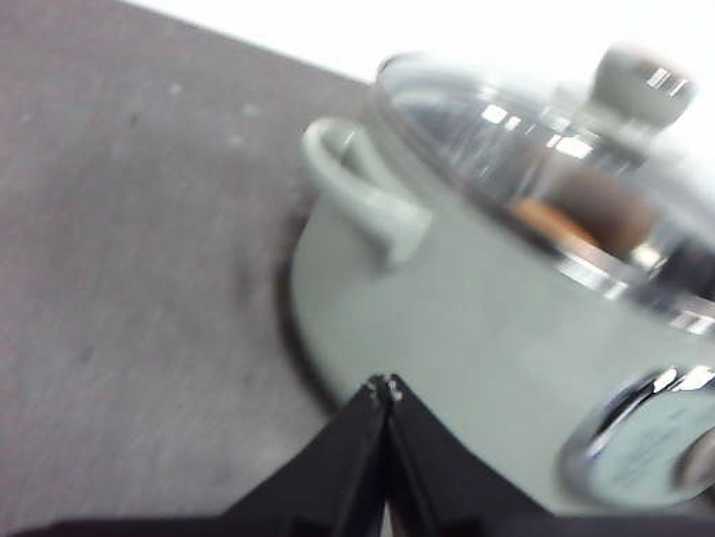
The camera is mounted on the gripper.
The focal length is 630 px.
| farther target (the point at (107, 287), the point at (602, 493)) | the point at (107, 287) |
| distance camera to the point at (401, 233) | 24 cm |
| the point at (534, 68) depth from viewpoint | 83 cm |
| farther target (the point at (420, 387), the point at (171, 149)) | the point at (171, 149) |
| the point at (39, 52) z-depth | 52 cm |
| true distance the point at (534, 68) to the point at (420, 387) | 68 cm |
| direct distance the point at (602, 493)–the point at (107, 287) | 25 cm |
